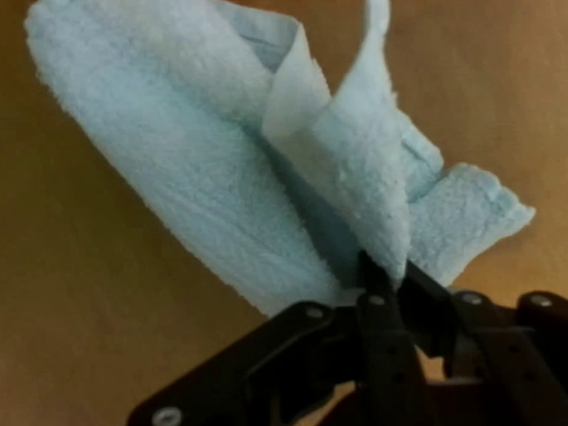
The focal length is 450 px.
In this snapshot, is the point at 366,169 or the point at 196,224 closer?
the point at 366,169

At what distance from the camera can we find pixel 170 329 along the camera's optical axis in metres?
0.21

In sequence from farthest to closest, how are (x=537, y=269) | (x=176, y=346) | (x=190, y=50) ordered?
1. (x=176, y=346)
2. (x=537, y=269)
3. (x=190, y=50)

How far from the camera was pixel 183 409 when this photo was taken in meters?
0.09

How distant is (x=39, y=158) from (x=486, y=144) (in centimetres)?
21.1

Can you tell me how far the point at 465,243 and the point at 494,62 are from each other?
3.20 inches

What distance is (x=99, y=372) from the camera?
0.22m

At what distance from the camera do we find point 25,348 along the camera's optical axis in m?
0.23

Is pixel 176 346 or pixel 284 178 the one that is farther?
pixel 176 346

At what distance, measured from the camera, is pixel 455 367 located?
0.342 ft

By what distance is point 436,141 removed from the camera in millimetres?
191

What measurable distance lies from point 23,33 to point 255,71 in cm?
13.6

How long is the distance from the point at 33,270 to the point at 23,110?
7.9 cm

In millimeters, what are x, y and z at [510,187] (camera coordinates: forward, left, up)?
(185, -97, 11)

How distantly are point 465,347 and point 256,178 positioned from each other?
95mm

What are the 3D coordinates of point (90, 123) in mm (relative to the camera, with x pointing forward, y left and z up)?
(162, 68, 32)

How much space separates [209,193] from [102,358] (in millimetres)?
114

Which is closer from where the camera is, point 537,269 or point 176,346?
point 537,269

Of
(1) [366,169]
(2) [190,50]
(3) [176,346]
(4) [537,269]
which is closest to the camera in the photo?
(1) [366,169]

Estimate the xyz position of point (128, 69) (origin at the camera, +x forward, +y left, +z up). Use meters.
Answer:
(0.163, 0.056, 0.051)

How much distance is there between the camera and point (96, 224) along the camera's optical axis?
0.22 meters

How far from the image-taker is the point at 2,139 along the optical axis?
0.23 m

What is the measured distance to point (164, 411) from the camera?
0.09 m
